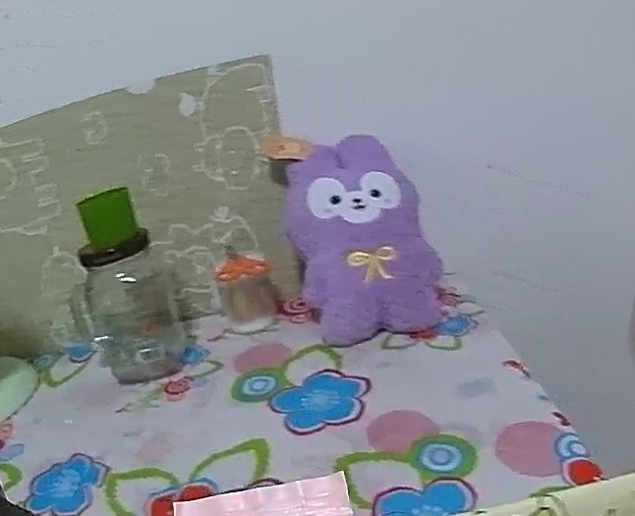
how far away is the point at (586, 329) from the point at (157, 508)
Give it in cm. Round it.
Just about 61 cm.

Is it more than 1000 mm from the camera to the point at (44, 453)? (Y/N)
N.

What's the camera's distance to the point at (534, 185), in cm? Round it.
Somewhere near 70 cm.

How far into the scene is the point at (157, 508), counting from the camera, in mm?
It's about 382 mm away.

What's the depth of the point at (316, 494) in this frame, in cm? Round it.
Its depth is about 12 cm.

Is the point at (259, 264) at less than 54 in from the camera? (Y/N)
Y.

